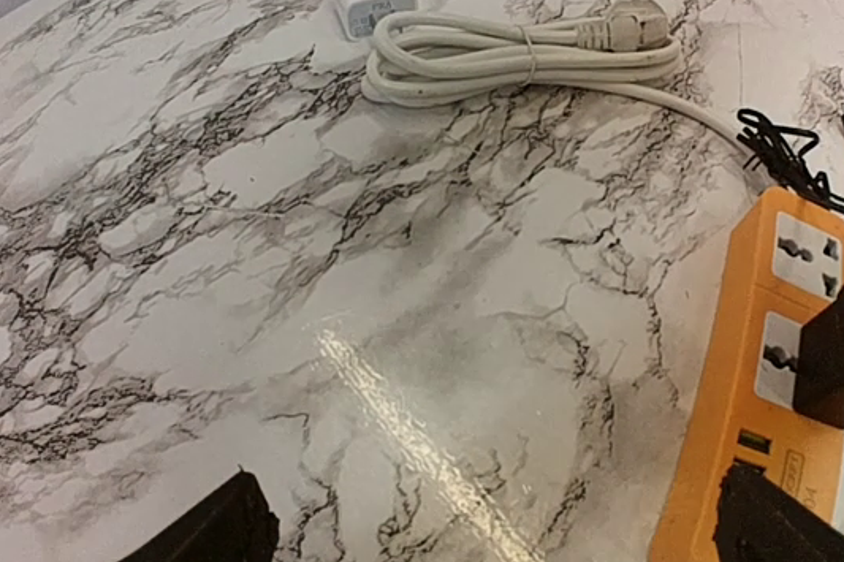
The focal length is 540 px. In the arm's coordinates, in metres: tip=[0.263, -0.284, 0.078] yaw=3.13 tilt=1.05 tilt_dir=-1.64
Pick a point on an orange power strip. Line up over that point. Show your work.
Orange power strip: at (789, 265)
Where the gripper would land: (471, 528)
Error right in the image ≈ 0.118 m
Error up in the image ≈ 0.083 m
Image right, in the arm's axes = (cos(yaw), sin(yaw)) = (cos(3.13), sin(3.13)) = (-1.000, 0.012)
Image up, in the arm's axes = (-sin(yaw), cos(yaw)) = (-0.012, -1.000)
Move = error right · image right + error up · image up = 0.118 · (-1.000, 0.012) + 0.083 · (-0.012, -1.000) = (-0.119, -0.082) m
Goal = tip + move = (0.263, -0.284) + (-0.119, -0.082) = (0.144, -0.366) m
Length of the move = √((-0.119)² + (-0.082)²) = 0.145 m
Lined up before moving (within 0.02 m)? 0.145 ≥ 0.02, so no
